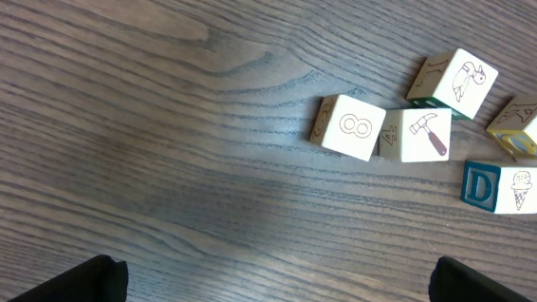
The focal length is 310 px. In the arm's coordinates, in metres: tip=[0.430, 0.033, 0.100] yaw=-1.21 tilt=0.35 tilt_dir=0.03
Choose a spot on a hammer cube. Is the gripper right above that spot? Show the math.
Hammer cube: pixel (415, 132)
Going straight down, the gripper lands at: (245, 197)
Offset right in the picture ≈ 0.094 m
Offset up in the picture ≈ 0.043 m
Picture right, in the arm's axes = (cos(yaw), sin(yaw)) = (cos(-1.21), sin(-1.21)) = (0.353, -0.936)
Picture up, in the arm's axes = (-sin(yaw), cos(yaw)) = (0.936, 0.353)
Move = offset right × picture right + offset up × picture up = 0.094 × (0.353, -0.936) + 0.043 × (0.936, 0.353) = (0.073, -0.073) m
Target = tip + move = (0.430, 0.033) + (0.073, -0.073) = (0.503, -0.040) m
Length of the move = √(0.073² + (-0.073)²) = 0.103 m
Lined up (within 0.02 m)? 0.103 ≥ 0.02, so no
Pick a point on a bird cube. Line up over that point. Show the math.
Bird cube: pixel (455, 79)
Going straight down, the gripper lands at: (245, 197)
Offset right in the picture ≈ 0.116 m
Offset up in the picture ≈ 0.073 m
Picture right, in the arm's axes = (cos(yaw), sin(yaw)) = (cos(-1.21), sin(-1.21)) = (0.353, -0.936)
Picture up, in the arm's axes = (-sin(yaw), cos(yaw)) = (0.936, 0.353)
Move = offset right × picture right + offset up × picture up = 0.116 × (0.353, -0.936) + 0.073 × (0.936, 0.353) = (0.109, -0.083) m
Target = tip + move = (0.430, 0.033) + (0.109, -0.083) = (0.539, -0.050) m
Length of the move = √(0.109² + (-0.083)²) = 0.137 m
Lined up before moving (within 0.02 m)? 0.137 ≥ 0.02, so no
